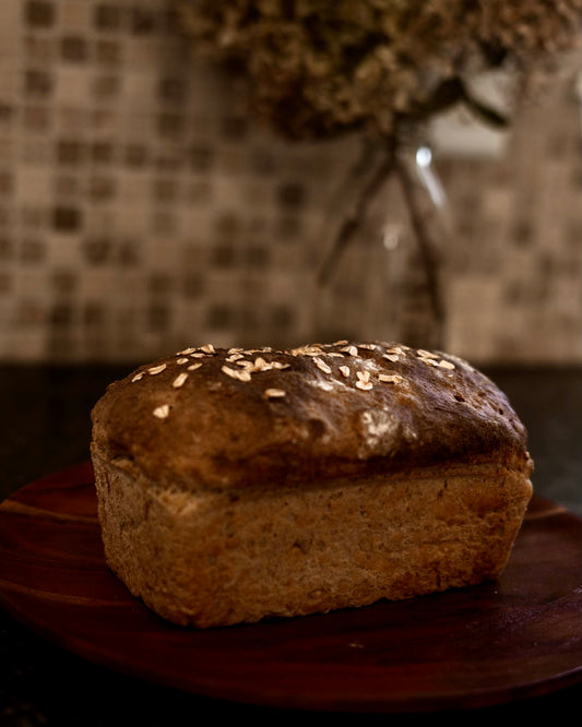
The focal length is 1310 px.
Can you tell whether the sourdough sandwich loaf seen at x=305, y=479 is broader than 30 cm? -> Nope
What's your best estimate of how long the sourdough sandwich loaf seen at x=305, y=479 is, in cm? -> 21.5
